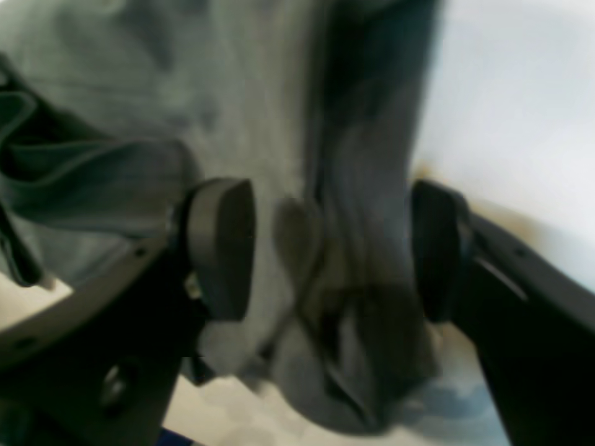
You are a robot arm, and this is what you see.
<question>I want to know how far the surface at 235,382 is from the camera. I need it in inches. Answer in a sentence.</question>
<answer>The surface at 235,382 has a depth from the camera of 7.8 in.</answer>
<question>What is the range offset of the surface at 232,394 behind the surface at 434,31, in inches? Answer in a sentence.</question>
<answer>The extra depth of the surface at 232,394 over the surface at 434,31 is 4.0 in.</answer>
<question>what depth is the surface at 426,420 at
I need it in inches. Answer in a sentence.</question>
<answer>In this image, the depth of the surface at 426,420 is roughly 5.6 in.</answer>
<question>Depth of the surface at 357,105 from the viewer, in inches? Answer in a sentence.</question>
<answer>Relative to the camera, the surface at 357,105 sits at a depth of 4.1 in.</answer>
<question>I need to know: is the surface at 566,92 nearer the camera than the surface at 462,376 is?</question>
<answer>Yes</answer>
<question>How long would a straight line from the surface at 462,376 to the surface at 434,31 be, in inches? Answer in a sentence.</question>
<answer>The segment joining the surface at 462,376 and the surface at 434,31 has a length of 4.6 in.</answer>
